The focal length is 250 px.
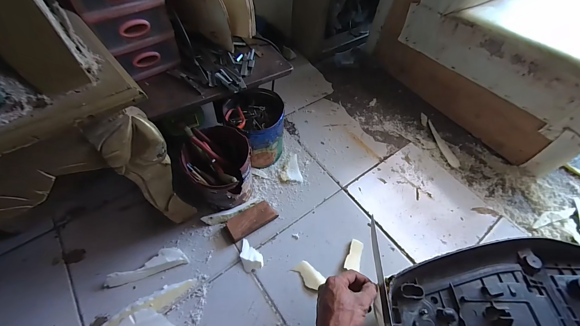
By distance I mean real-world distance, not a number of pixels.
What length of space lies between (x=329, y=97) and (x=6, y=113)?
75.9cm

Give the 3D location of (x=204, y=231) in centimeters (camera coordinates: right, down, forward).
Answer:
(-19.2, 15.4, 56.2)

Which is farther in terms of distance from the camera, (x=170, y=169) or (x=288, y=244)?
(x=288, y=244)

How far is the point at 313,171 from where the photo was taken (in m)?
0.678

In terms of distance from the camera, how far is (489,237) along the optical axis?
23.69 inches

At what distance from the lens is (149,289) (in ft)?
1.597

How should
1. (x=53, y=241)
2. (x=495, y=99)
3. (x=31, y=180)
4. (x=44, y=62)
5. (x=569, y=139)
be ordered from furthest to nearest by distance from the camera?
(x=495, y=99)
(x=569, y=139)
(x=53, y=241)
(x=31, y=180)
(x=44, y=62)

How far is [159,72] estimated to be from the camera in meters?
0.497

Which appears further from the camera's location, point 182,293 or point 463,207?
point 463,207

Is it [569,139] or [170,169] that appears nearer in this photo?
[170,169]

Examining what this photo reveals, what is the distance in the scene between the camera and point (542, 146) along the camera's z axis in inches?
26.09

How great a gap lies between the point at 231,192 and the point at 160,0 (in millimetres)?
367

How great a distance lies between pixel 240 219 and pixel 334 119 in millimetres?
433

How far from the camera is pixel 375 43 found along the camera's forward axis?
95.2cm

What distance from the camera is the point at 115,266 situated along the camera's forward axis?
505mm

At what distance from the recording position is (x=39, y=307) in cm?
45.2

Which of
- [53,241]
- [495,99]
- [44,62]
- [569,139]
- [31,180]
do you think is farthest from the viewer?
[495,99]

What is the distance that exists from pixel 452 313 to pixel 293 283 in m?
0.281

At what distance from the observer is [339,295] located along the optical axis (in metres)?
0.376

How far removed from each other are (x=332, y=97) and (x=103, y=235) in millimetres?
742

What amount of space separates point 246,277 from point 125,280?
23.3 centimetres

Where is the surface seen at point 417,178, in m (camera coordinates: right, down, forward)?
(0.349, 0.042, 0.685)

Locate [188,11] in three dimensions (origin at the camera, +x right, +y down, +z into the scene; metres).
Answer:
(-0.205, -0.306, 0.502)
